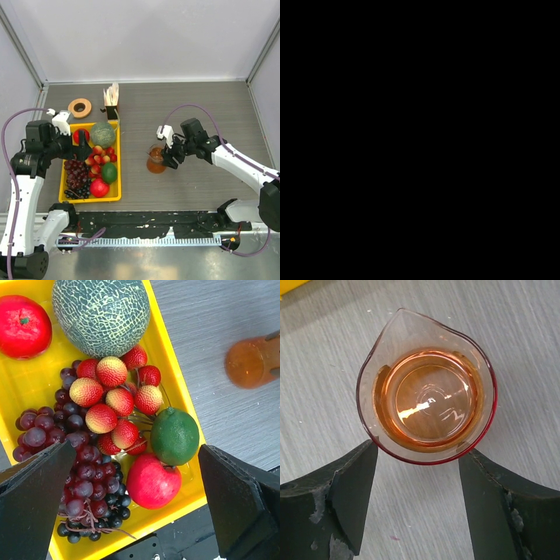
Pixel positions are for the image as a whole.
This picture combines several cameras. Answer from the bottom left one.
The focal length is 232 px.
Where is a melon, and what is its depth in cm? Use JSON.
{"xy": [101, 312], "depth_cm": 24.1}
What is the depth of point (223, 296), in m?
0.41
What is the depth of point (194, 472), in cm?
37.8
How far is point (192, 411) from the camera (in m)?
0.33
